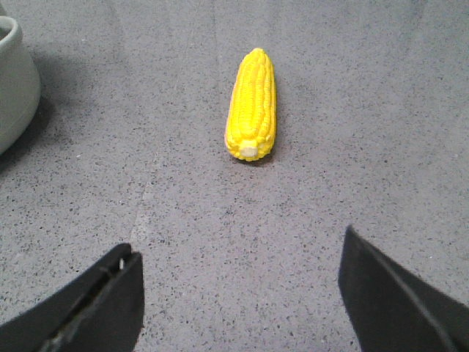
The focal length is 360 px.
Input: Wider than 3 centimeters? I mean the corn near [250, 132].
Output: Yes
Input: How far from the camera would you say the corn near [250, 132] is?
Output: Maybe 33.9 centimeters.
